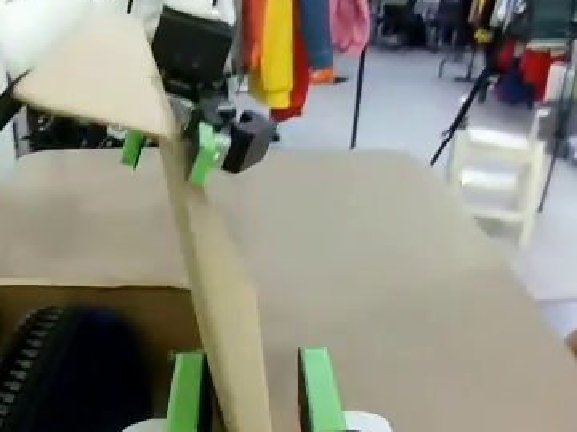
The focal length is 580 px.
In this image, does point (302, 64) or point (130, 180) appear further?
point (302, 64)

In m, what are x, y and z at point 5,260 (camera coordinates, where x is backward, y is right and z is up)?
(-0.535, -0.282, -0.044)

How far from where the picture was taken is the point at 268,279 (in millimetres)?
533

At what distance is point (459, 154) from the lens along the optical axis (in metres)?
2.46

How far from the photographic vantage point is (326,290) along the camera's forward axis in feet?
1.71

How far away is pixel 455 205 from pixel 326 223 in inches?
7.01

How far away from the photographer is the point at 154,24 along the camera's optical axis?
0.41 meters

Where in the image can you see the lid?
(231, 320)

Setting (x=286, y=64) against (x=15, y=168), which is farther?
(x=286, y=64)

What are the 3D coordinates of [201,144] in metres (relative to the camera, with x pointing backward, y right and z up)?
(-0.328, -0.050, 0.041)

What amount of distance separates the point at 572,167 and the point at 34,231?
3515 millimetres

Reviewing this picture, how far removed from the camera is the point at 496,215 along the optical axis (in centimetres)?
240.9

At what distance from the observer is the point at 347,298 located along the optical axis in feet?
1.68

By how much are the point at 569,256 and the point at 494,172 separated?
23.19 inches

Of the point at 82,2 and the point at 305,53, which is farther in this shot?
the point at 305,53

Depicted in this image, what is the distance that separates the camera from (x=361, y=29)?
1807 mm

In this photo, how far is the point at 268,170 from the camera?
0.78 m

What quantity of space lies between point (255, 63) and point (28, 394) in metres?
1.57
